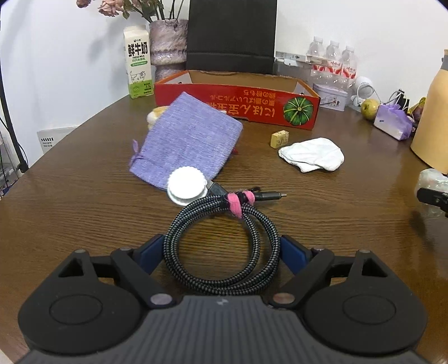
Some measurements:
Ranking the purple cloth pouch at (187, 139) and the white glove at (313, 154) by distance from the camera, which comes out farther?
white glove

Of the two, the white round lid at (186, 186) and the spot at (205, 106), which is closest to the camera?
white round lid at (186, 186)

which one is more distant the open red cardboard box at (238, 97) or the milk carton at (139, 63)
milk carton

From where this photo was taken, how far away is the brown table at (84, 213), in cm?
19.0

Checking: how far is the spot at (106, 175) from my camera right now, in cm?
24.6

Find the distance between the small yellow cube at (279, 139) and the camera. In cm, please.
30.1

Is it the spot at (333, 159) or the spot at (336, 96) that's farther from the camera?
spot at (336, 96)

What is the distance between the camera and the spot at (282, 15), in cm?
50.5

